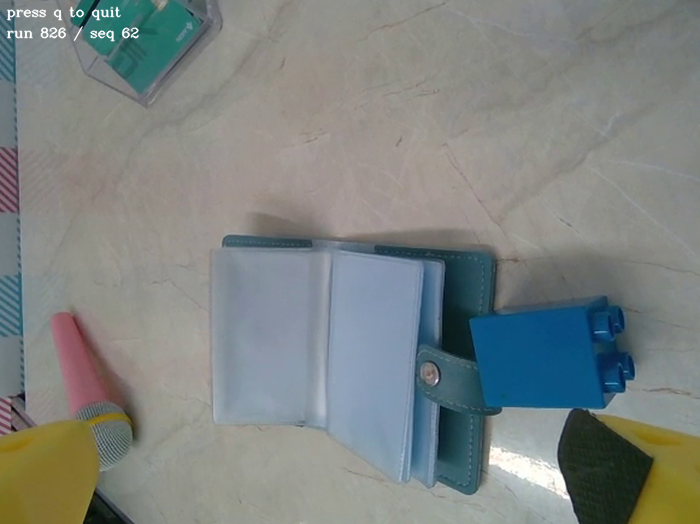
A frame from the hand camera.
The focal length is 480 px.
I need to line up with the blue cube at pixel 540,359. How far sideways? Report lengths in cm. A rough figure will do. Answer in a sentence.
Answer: I need to move sideways to line up with the blue cube at pixel 540,359, and the move is 7 centimetres to the right.
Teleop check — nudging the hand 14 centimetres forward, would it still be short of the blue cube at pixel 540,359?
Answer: No.
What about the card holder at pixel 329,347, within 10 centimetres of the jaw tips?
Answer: No.
